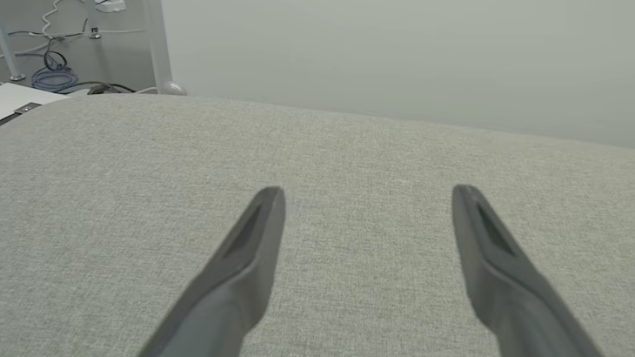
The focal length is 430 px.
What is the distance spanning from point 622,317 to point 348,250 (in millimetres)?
168

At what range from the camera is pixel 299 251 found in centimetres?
27.0

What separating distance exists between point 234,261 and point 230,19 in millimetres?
616

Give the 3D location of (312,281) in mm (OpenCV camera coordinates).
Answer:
(-3, 60, 252)

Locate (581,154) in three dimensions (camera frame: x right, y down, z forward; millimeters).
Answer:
(260, -24, 396)

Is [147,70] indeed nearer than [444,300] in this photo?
No

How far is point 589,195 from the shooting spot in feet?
1.08

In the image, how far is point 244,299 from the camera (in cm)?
7.9

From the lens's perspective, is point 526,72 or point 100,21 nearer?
point 526,72

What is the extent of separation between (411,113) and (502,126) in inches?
5.83

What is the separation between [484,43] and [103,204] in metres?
0.52

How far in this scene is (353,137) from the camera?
0.39 m

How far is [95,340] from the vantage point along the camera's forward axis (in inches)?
8.70

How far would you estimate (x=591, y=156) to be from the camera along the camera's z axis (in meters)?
0.39

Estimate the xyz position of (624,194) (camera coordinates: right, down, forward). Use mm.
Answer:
(259, 14, 336)

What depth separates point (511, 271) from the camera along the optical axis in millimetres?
75

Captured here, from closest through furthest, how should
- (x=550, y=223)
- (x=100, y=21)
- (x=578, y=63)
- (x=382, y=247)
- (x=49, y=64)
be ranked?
(x=382, y=247)
(x=550, y=223)
(x=578, y=63)
(x=49, y=64)
(x=100, y=21)

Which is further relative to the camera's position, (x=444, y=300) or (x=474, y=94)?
(x=474, y=94)

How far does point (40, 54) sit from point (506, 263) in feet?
5.35

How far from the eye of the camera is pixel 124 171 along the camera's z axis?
331 mm

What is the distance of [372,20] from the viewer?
59.3 centimetres

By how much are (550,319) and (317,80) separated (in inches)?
24.75

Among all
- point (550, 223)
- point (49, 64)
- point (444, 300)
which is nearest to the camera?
point (444, 300)
